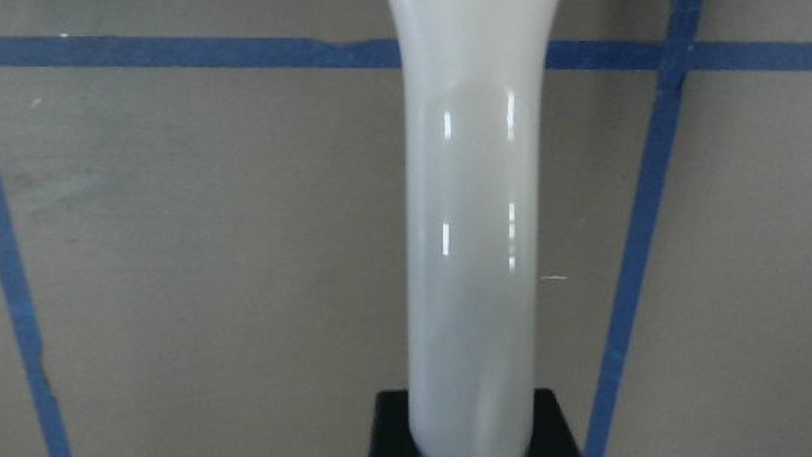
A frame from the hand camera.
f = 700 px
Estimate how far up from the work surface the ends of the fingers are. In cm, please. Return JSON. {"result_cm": 11.2}
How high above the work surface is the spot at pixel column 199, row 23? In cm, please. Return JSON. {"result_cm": 0.0}
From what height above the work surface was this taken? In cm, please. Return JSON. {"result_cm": 22.6}
